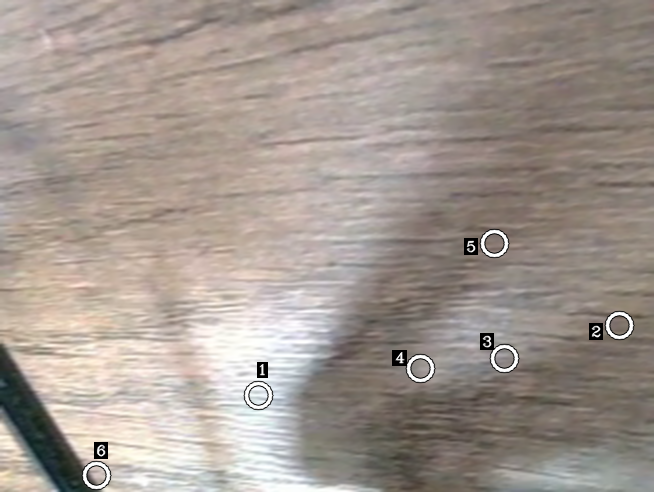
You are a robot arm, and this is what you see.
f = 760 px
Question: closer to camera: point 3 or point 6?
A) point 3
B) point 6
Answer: A)

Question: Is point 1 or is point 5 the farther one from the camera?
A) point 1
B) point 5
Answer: A)

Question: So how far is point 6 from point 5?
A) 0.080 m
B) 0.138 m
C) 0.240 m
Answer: A)

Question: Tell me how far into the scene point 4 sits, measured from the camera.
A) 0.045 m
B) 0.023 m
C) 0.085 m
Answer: C)

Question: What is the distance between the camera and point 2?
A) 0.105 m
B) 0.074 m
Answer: B)

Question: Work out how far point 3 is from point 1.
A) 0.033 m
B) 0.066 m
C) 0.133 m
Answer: A)

